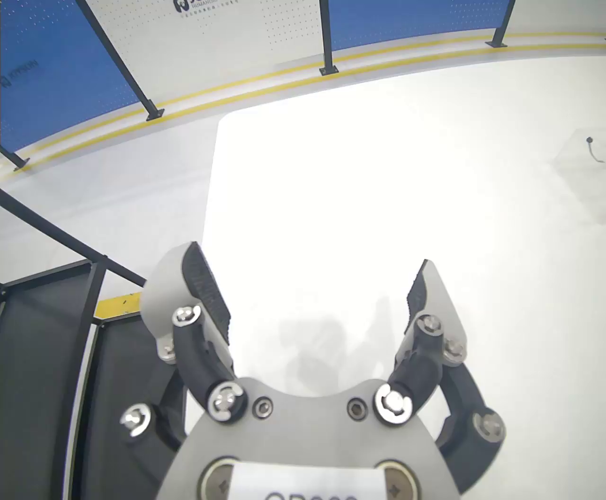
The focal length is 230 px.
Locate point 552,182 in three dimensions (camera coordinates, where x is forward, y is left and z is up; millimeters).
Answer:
(226, -269, 75)

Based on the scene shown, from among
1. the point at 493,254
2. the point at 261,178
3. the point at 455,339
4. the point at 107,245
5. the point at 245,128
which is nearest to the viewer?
the point at 455,339

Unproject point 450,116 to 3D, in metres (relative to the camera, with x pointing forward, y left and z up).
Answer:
(0.306, -0.202, 0.188)

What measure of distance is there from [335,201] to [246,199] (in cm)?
10.8

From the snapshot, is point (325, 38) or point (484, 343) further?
point (325, 38)

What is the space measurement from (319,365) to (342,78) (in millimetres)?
2027

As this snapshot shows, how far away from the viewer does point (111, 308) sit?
92.9cm

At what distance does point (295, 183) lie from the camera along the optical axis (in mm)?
276

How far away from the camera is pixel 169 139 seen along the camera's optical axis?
1.59 metres

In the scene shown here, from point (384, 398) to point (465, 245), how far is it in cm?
19.1

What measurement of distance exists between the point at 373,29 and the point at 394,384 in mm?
2311

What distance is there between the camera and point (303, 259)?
0.711 feet

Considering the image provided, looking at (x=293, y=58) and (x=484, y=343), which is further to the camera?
(x=293, y=58)

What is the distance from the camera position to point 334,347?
167 millimetres

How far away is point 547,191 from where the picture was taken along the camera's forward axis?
22.0 cm

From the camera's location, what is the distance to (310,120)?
344 mm

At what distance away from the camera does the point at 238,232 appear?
247 millimetres
